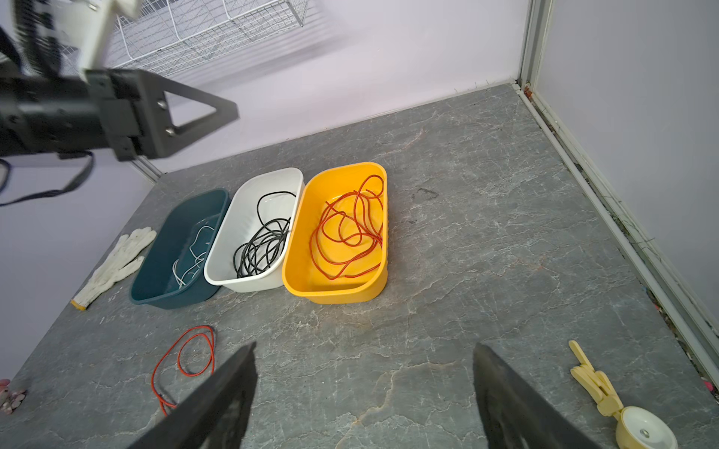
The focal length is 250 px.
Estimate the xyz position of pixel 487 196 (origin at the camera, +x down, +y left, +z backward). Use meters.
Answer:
(-0.031, -0.212, -0.432)

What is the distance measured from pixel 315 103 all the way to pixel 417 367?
0.645 metres

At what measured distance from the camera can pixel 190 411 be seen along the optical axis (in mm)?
62

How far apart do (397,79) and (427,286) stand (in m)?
0.512

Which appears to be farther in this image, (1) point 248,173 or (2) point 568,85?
(1) point 248,173

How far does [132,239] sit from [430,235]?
78.6 cm

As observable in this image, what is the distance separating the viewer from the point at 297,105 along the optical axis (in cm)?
71.2

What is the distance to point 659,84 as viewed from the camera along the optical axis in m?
0.309

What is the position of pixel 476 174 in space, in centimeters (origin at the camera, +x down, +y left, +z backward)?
(-7.1, -21.0, -46.7)

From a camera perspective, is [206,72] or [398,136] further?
[206,72]

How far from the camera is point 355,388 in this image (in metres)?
0.323

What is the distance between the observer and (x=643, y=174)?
35.3cm

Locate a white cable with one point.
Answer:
[199,260]

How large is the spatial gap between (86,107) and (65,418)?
53.7 centimetres

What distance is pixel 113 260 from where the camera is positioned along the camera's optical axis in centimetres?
64.6

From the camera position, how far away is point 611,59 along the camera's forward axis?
376 mm

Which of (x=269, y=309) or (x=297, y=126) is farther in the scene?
(x=297, y=126)

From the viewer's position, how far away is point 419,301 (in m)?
0.363
